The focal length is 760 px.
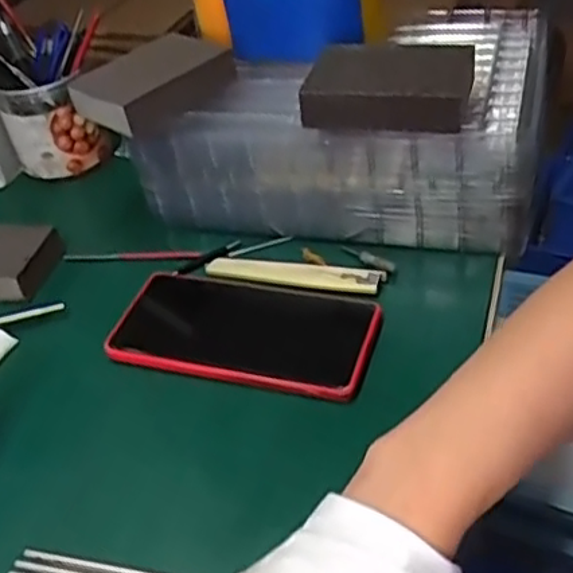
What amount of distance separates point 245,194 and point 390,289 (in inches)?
4.83

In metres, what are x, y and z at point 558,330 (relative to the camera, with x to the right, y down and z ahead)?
(0.124, 0.020, 0.344)

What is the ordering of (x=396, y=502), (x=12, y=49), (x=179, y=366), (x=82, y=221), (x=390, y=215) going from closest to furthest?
(x=396, y=502), (x=179, y=366), (x=390, y=215), (x=12, y=49), (x=82, y=221)

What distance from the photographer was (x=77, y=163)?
25.36 inches

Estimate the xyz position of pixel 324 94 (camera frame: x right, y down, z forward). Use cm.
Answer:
(2.3, -11.7, 46.1)

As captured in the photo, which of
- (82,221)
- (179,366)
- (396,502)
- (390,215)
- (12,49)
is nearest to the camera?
(396,502)

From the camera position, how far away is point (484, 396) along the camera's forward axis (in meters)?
0.34

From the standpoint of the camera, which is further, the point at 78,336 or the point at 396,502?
the point at 78,336

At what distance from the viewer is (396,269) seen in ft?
1.71

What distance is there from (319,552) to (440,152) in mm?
262

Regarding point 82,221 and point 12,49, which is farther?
point 82,221

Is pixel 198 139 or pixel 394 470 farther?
pixel 198 139

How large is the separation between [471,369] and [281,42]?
306mm

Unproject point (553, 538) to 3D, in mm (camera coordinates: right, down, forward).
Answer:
(258, 244, 736)

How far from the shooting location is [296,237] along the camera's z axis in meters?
0.56

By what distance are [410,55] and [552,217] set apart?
0.90 metres

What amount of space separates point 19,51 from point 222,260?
254 millimetres

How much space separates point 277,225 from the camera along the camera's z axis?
1.833 ft

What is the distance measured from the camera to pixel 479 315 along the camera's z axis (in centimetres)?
51.4

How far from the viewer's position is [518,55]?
0.55m

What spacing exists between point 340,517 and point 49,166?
43.2cm

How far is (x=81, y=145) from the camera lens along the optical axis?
63.6 cm

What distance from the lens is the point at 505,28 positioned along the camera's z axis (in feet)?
1.86
